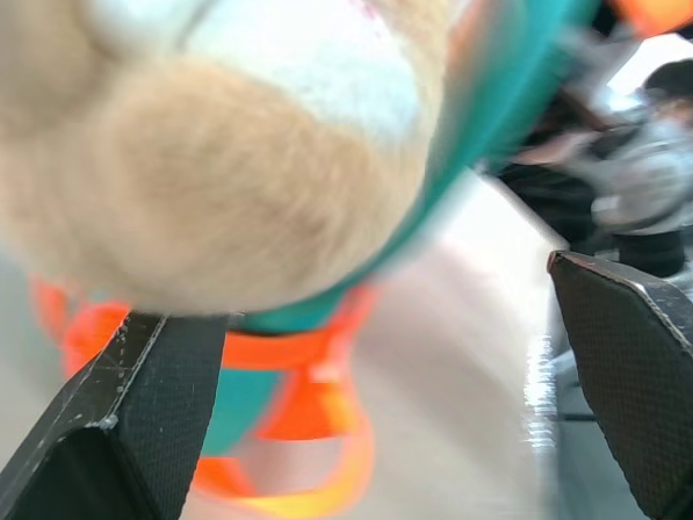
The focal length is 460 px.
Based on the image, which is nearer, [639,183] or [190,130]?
[190,130]

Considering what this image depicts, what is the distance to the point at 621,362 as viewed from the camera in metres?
0.075

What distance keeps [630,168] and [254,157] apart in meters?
0.311

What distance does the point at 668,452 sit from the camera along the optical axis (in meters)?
0.064

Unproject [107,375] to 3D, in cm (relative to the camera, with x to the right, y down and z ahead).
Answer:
(-3.2, 1.6, 6.2)

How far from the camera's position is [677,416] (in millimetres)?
62

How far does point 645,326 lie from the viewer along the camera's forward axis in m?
0.069

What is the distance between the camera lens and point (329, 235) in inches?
2.53

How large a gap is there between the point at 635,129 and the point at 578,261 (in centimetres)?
24.2

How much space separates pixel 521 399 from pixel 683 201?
22.6 cm

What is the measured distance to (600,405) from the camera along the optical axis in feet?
0.264

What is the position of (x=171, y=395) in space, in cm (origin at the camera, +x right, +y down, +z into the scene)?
(-2.6, 2.0, 6.9)

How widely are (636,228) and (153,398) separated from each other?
1.128 ft

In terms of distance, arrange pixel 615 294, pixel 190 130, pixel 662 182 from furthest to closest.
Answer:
1. pixel 662 182
2. pixel 615 294
3. pixel 190 130

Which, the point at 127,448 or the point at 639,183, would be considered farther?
the point at 639,183

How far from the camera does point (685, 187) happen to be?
11.41 inches

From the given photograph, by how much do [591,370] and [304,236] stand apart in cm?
6.0

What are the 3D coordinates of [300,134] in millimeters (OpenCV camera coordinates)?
(-6, -16, 59)

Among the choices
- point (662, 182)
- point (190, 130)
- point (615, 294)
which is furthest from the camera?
point (662, 182)

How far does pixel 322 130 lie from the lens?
6.0 centimetres

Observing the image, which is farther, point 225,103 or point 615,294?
point 615,294

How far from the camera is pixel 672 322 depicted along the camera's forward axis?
66 mm
